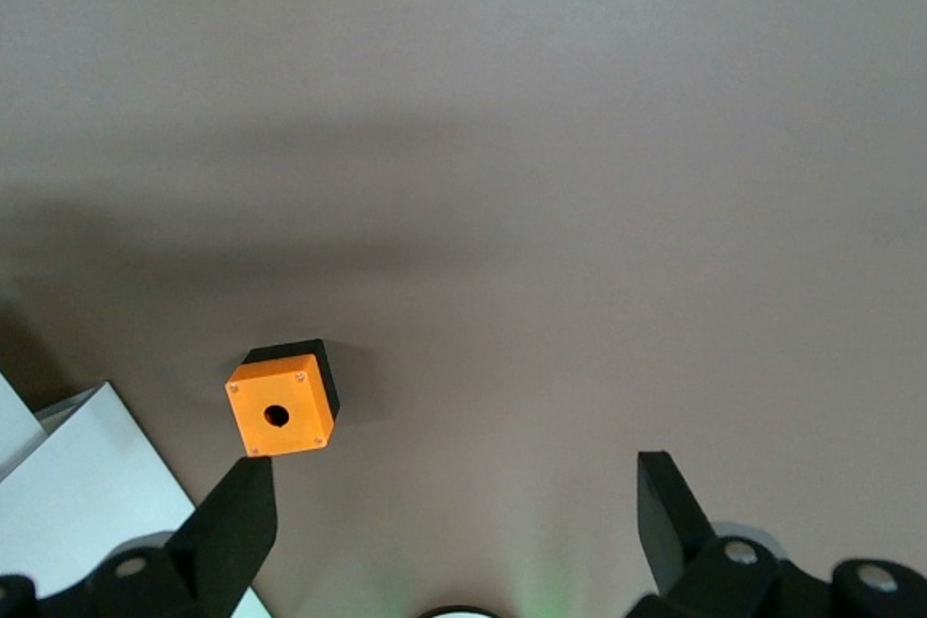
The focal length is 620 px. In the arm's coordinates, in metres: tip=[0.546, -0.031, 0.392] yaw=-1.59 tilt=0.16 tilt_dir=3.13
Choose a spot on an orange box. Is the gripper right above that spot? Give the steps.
Orange box: at (281, 393)
Going straight down, the gripper lands at: (478, 181)
Gap right in the image: about -0.172 m
Gap up in the image: about -0.170 m
Image right, in the arm's axes = (cos(yaw), sin(yaw)) = (cos(-1.59), sin(-1.59)) = (-0.019, -1.000)
Image up, in the arm's axes = (-sin(yaw), cos(yaw)) = (1.000, -0.019)
Move = gap right * image right + gap up * image up = -0.172 * (-0.019, -1.000) + (-0.170) * (1.000, -0.019) = (-0.167, 0.175) m
New position = tip + move = (0.546, -0.031) + (-0.167, 0.175) = (0.379, 0.144) m
Distance to move = sqrt((-0.167)^2 + 0.175^2) = 0.242 m
Lined up (within 0.02 m)? 0.242 >= 0.02, so no
